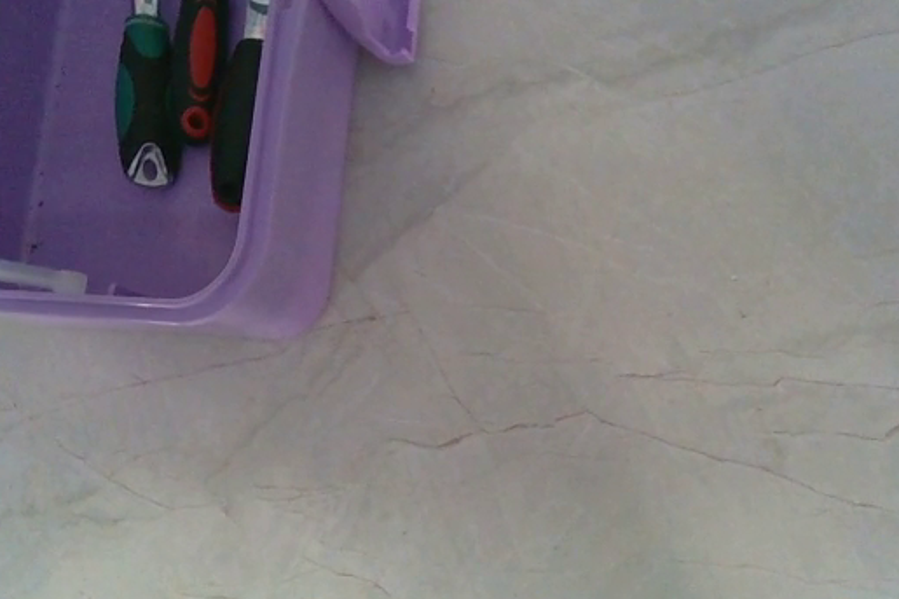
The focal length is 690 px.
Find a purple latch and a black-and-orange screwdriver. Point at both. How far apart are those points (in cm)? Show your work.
Purple latch: at (374, 0), depth ≈ 23.6 cm
Black-and-orange screwdriver: at (203, 9), depth ≈ 26.0 cm
Offset in the image plane ≈ 6.8 cm
Depth offset = 26.0 − 23.6 = 2.4 cm
Distance = √(offset in the image plane² + depth offset²) = √(6.8² + 2.4²) = 7.2 cm
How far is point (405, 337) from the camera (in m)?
0.246
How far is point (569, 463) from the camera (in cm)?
22.7
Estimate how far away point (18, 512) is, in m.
0.274
